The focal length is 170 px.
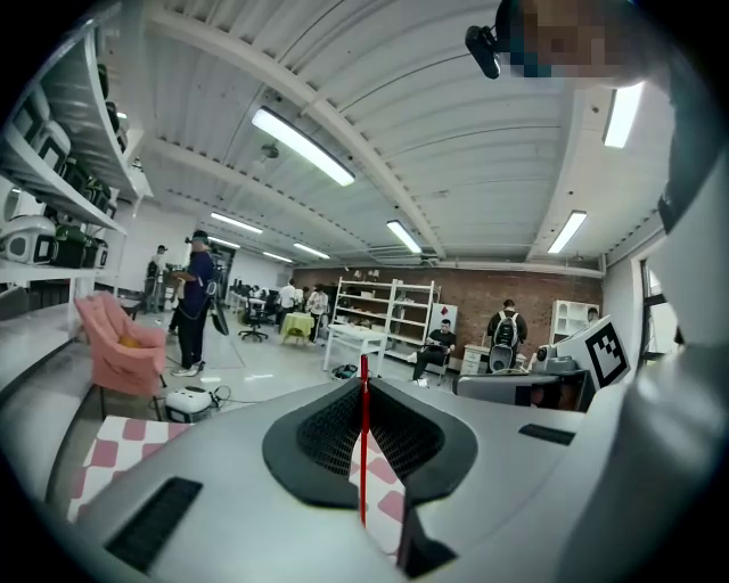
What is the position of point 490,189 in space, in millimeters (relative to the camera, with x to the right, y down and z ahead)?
(1607, -1313, 1703)

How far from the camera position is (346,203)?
2.850 m

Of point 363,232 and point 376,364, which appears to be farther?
point 363,232

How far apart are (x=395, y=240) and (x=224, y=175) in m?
3.712

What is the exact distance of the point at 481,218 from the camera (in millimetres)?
2330

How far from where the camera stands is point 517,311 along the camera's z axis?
117.64 inches

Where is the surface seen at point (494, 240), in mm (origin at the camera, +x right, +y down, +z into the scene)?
(2583, -1025, 2840)

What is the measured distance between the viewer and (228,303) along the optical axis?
5.103 m

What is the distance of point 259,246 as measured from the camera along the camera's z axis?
5.101 meters

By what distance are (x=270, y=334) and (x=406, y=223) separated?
4.171 meters

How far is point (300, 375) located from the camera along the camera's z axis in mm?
2343

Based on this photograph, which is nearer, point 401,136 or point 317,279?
point 401,136

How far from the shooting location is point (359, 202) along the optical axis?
2761 mm

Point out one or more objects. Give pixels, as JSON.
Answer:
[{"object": "thin red star stick", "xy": [363, 444]}]

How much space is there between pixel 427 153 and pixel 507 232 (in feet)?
6.982

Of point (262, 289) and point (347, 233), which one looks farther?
point (262, 289)

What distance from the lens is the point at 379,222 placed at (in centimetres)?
333.5

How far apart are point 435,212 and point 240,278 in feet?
19.126
